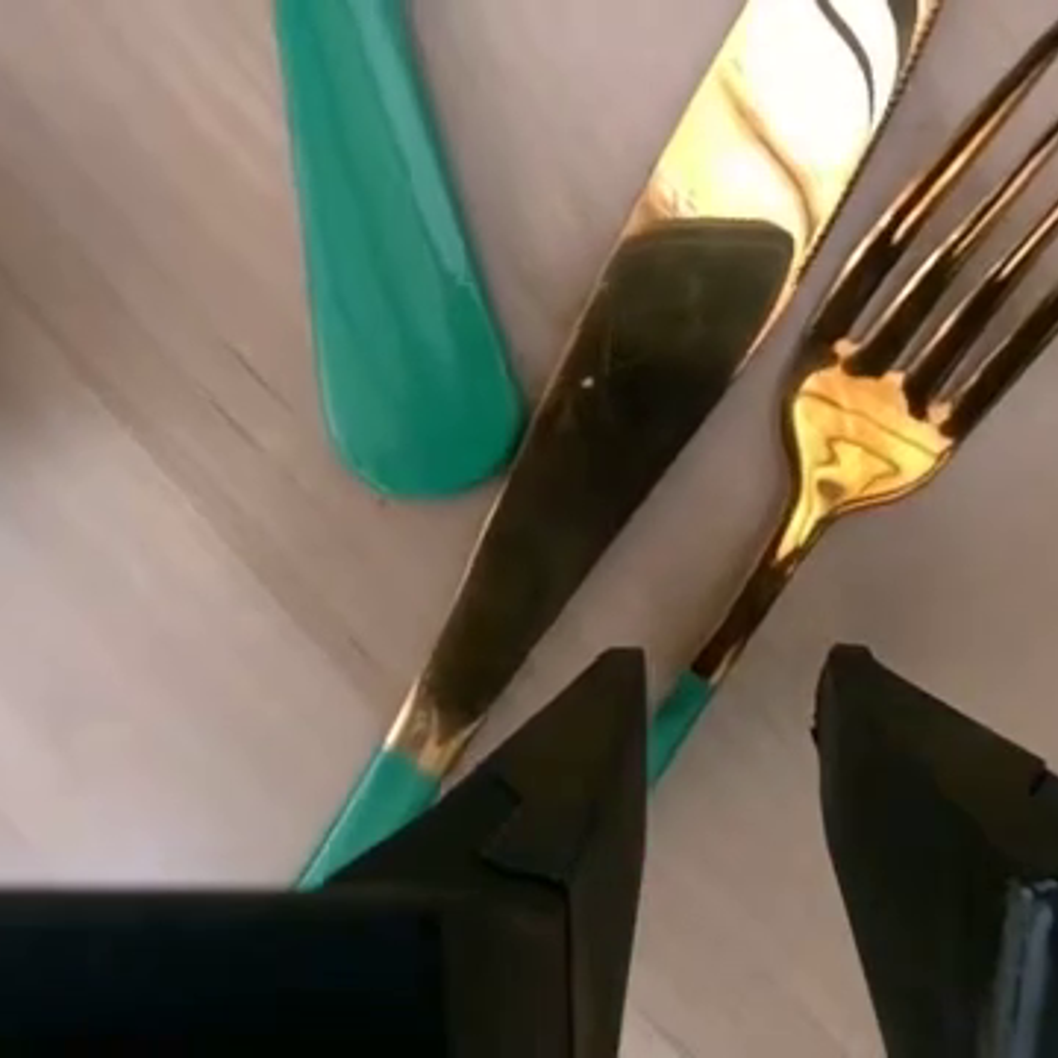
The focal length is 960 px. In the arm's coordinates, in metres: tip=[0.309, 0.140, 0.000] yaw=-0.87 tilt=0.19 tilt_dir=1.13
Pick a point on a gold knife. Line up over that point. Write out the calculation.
Gold knife: pixel (636, 398)
Where the gripper would land: (740, 666)
Gap right in the image: about -0.013 m
Gap up in the image: about 0.032 m
Image right, in the arm's axes = (cos(yaw), sin(yaw)) = (cos(-0.87), sin(-0.87)) = (0.645, -0.764)
Image up, in the arm's axes = (-sin(yaw), cos(yaw)) = (0.764, 0.645)
Move = gap right * image right + gap up * image up = -0.013 * (0.645, -0.764) + 0.032 * (0.764, 0.645) = (0.016, 0.031) m
Goal = tip + move = (0.309, 0.140) + (0.016, 0.031) = (0.325, 0.171) m
Length of the move = sqrt(0.016^2 + 0.031^2) = 0.035 m
Lined up to begin with (within 0.02 m)? 0.035 >= 0.02, so no
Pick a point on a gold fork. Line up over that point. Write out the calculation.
Gold fork: pixel (868, 439)
Where the gripper would land: (740, 666)
Gap right in the image: about 0.014 m
Gap up in the image: about 0.027 m
Image right, in the arm's axes = (cos(yaw), sin(yaw)) = (cos(-0.87), sin(-0.87)) = (0.645, -0.764)
Image up, in the arm's axes = (-sin(yaw), cos(yaw)) = (0.764, 0.645)
Move = gap right * image right + gap up * image up = 0.014 * (0.645, -0.764) + 0.027 * (0.764, 0.645) = (0.030, 0.007) m
Goal = tip + move = (0.309, 0.140) + (0.030, 0.007) = (0.339, 0.147) m
Length of the move = sqrt(0.030^2 + 0.007^2) = 0.031 m
Lined up to begin with (within 0.02 m)? 0.031 >= 0.02, so no
